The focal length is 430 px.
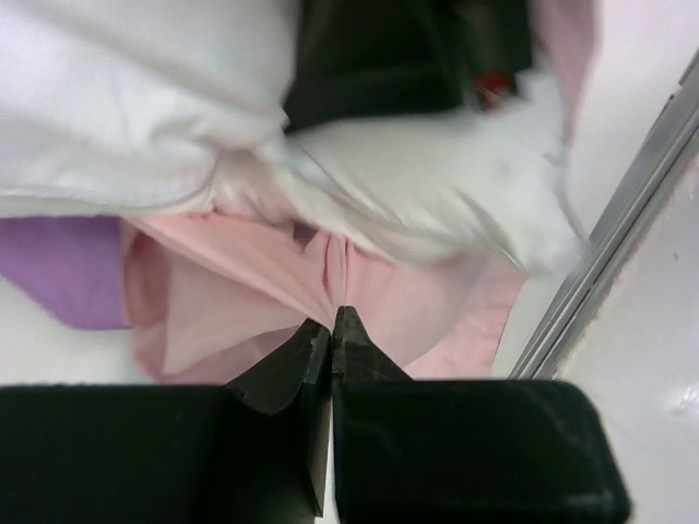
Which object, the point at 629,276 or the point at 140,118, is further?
the point at 629,276

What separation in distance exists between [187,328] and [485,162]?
173mm

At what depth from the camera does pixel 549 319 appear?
37.6cm

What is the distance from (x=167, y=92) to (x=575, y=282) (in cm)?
35.3

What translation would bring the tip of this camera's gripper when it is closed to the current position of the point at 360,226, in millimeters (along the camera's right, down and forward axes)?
(10, -37, 63)

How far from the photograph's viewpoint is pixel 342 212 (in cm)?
21.0

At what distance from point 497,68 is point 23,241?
25.6 cm

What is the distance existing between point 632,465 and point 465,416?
1.638 ft

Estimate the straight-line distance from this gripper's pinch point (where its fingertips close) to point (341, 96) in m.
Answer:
0.084

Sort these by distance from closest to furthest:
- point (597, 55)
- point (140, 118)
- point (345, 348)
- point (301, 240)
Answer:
point (345, 348) < point (140, 118) < point (301, 240) < point (597, 55)

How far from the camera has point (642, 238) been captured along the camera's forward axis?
0.389m

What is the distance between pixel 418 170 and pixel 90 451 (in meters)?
0.175

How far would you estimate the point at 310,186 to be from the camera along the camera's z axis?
0.677 feet

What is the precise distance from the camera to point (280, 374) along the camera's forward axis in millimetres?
86

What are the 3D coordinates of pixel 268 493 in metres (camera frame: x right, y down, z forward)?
(-0.010, 0.028, 0.052)

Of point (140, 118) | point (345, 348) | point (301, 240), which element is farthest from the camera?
point (301, 240)

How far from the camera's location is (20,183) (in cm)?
17.9

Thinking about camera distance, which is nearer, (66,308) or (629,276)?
(66,308)

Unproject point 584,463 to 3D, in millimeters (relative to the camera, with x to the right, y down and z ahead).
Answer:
(17, 14, 31)

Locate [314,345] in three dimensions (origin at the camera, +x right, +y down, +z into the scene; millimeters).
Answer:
(-9, 19, 104)

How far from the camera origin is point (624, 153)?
0.374m

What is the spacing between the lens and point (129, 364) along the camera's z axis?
0.289m

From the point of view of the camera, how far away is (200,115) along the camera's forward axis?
0.184 metres

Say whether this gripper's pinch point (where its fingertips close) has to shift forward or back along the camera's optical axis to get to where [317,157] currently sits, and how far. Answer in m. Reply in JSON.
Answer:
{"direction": "forward", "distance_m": 0.047}

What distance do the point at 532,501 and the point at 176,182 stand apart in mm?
203

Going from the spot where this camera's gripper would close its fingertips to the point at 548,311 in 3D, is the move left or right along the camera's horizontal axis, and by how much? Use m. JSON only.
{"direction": "right", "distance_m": 0.179}

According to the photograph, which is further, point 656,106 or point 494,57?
point 656,106
